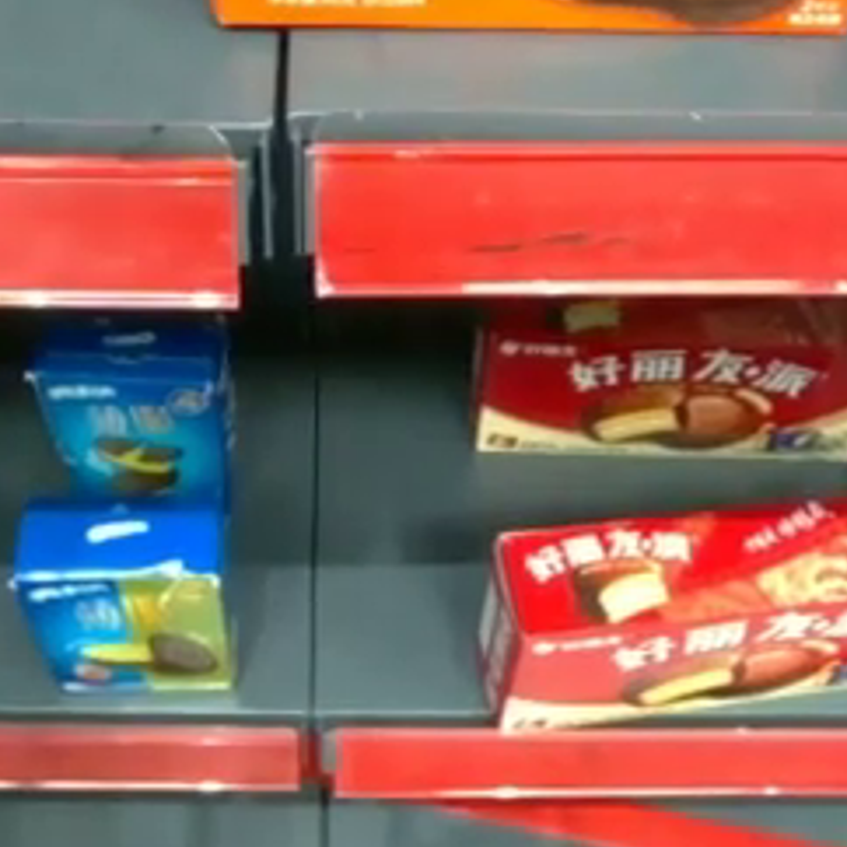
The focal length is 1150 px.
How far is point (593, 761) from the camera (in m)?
0.620
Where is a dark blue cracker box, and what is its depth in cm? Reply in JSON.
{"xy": [120, 561], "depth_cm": 53.2}
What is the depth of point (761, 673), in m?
0.583
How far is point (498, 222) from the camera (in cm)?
29.2
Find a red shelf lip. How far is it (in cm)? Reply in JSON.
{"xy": [57, 229], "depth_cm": 29.4}
